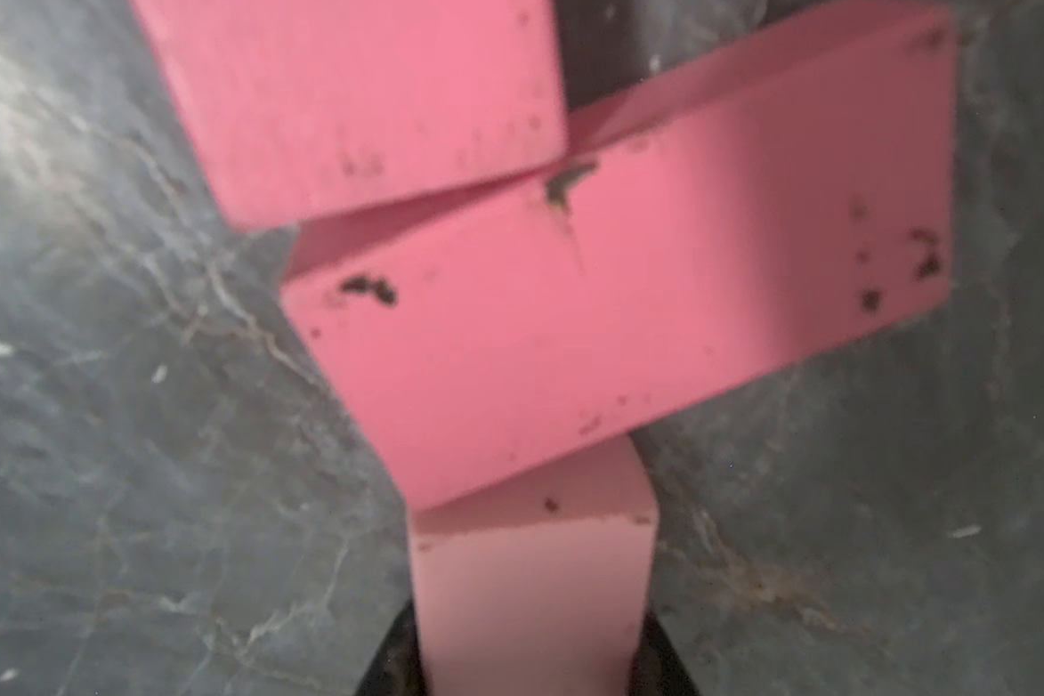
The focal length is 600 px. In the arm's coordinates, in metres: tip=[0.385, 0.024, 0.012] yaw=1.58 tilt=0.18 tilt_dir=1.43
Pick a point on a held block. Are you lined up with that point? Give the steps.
Held block: pixel (531, 596)
Spot straight below the gripper: (536, 639)
Offset right in the picture ≈ -0.003 m
Offset up in the picture ≈ 0.025 m
Picture right, in the arm's axes = (cos(yaw), sin(yaw)) = (cos(1.58), sin(1.58)) = (-0.009, 1.000)
Picture up, in the arm's axes = (-sin(yaw), cos(yaw)) = (-1.000, -0.009)
Move = offset right * picture right + offset up * picture up = -0.003 * (-0.009, 1.000) + 0.025 * (-1.000, -0.009) = (-0.025, -0.003) m
Goal = tip + move = (0.385, 0.024) + (-0.025, -0.003) = (0.360, 0.021) m
Length of the move = sqrt((-0.025)^2 + (-0.003)^2) = 0.025 m
Lined up (within 0.02 m)? 0.025 >= 0.02, so no
